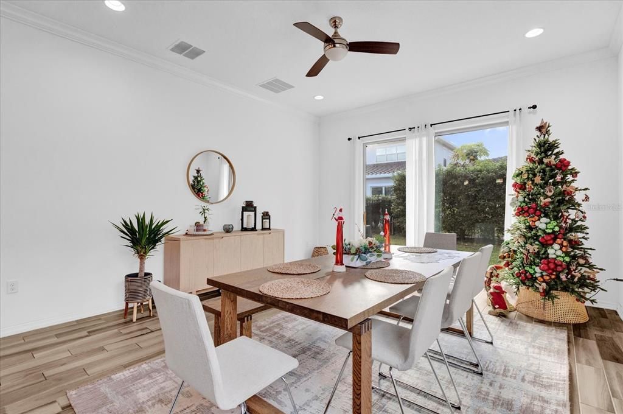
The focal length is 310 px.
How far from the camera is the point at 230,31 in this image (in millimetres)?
2971

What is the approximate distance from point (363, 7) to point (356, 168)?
9.61 feet

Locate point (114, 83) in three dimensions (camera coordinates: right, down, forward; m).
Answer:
(-2.11, -1.32, 3.28)

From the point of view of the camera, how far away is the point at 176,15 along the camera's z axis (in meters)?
2.72

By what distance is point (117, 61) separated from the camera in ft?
10.8

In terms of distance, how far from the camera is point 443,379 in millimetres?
2002

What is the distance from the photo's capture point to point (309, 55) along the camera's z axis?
3.42 m

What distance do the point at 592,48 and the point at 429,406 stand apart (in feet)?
13.2

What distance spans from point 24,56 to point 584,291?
564 centimetres

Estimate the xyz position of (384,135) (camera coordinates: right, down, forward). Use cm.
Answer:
(121, -118, 506)

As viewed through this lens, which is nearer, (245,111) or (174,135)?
(174,135)

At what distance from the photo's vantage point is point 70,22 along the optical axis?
2854 mm

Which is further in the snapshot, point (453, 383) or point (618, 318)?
point (618, 318)

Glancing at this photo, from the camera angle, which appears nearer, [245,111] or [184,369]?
[184,369]

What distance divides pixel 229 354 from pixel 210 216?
9.61 feet

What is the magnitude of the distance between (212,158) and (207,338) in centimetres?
345

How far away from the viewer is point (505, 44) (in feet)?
10.5

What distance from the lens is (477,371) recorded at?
2090mm

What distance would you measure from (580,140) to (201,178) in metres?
4.57

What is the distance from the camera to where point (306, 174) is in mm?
5668

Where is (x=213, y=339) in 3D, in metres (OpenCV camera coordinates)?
(-0.81, 1.10, 2.53)

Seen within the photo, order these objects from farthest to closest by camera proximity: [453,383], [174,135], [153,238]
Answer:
1. [174,135]
2. [153,238]
3. [453,383]

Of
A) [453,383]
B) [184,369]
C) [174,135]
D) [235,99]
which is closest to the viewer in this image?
[184,369]
